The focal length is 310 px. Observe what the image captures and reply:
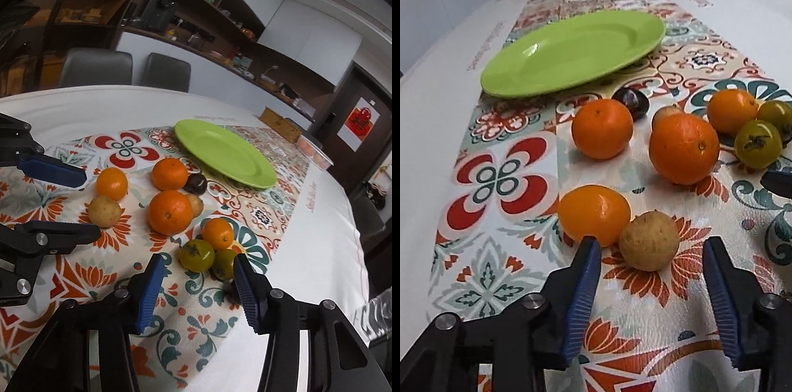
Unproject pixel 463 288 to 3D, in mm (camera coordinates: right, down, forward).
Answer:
(-83, 57, 169)

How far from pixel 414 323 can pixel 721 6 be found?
20.39 inches

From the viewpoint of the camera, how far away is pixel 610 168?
0.656 feet

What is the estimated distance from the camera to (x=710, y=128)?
0.157 meters

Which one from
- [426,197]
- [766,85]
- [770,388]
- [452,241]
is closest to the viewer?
[770,388]

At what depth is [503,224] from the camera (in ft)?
0.636

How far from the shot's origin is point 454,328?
0.074 m

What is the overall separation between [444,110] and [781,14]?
48.2cm

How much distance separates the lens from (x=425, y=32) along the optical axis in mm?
1359

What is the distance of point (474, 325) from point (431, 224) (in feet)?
0.535

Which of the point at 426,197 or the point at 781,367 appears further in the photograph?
the point at 426,197

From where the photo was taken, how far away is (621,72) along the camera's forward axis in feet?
0.925

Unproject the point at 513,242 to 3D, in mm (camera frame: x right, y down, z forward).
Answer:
(-51, 29, 182)

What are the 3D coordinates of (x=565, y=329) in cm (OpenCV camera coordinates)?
(-1.0, 3.7, 7.9)

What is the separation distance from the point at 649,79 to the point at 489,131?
0.518 feet

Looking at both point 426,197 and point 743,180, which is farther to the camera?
point 426,197

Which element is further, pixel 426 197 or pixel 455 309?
pixel 426 197

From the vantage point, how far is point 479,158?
0.818ft

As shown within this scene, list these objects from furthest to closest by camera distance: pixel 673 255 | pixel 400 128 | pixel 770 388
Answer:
pixel 400 128 → pixel 673 255 → pixel 770 388

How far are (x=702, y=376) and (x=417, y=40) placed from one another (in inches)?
70.52

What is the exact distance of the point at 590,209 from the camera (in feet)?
0.490

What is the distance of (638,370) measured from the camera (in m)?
0.117

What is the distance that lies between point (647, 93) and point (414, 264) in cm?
23.2
